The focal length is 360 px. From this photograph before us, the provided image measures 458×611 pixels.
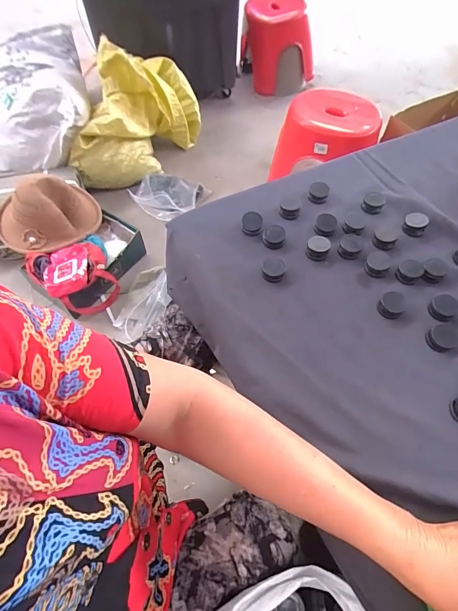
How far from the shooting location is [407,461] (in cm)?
37.7

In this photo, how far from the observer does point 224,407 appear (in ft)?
1.010

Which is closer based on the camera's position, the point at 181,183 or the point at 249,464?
the point at 249,464

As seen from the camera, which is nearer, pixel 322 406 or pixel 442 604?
pixel 442 604

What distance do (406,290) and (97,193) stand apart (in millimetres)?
1083

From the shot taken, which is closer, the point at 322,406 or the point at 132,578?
the point at 132,578

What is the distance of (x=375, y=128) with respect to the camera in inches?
42.98

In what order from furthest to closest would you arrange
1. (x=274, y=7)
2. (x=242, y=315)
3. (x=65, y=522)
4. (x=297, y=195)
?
(x=274, y=7) > (x=297, y=195) > (x=242, y=315) > (x=65, y=522)

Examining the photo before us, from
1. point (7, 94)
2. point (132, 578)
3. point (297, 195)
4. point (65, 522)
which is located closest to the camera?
point (65, 522)

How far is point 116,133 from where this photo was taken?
116.4 centimetres

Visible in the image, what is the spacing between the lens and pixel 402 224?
0.561m

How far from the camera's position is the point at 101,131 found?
45.01 inches

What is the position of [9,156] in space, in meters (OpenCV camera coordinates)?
(-0.690, -0.469, 1.122)

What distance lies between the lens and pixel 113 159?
1222mm

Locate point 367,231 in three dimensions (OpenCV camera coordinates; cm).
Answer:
(21.3, -11.4, 54.8)

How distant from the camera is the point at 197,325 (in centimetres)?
53.8

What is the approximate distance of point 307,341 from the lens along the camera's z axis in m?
0.449

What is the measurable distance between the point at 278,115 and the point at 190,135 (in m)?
0.419

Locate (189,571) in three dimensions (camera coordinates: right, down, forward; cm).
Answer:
(-4.2, 28.7, 38.4)

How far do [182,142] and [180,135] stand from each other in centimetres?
3.0

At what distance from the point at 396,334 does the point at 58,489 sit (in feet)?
1.356

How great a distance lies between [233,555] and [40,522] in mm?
243

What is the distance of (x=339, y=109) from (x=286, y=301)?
936mm
